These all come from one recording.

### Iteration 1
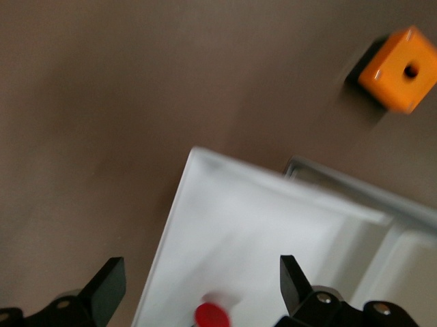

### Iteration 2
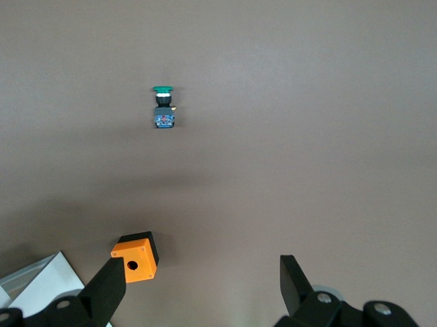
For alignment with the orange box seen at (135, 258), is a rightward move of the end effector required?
No.
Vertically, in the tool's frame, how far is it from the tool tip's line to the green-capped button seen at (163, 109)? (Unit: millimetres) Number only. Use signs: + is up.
125
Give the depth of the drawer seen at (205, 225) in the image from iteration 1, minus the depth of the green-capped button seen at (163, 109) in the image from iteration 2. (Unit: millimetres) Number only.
-239
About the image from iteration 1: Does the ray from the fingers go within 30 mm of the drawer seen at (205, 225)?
Yes.
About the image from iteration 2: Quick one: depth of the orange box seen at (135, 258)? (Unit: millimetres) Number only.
538
